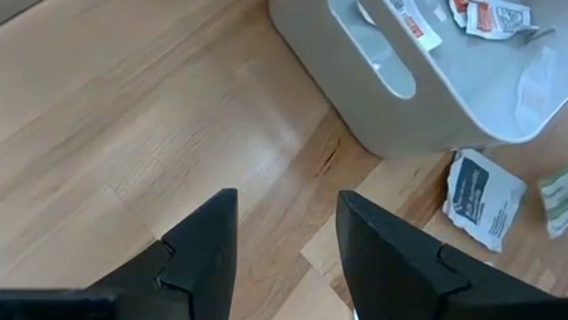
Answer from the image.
Prompt: From where the camera stands, is the spot at 553,275 or the spot at 278,252 closer?
Response: The spot at 278,252.

Prompt: From where the camera stands, is the spot at 474,43 or the spot at 311,37 closer?
Response: The spot at 311,37.

Prompt: From where the camera stands, is the spot at 487,30 or the spot at 294,33 closer?
Response: The spot at 294,33.

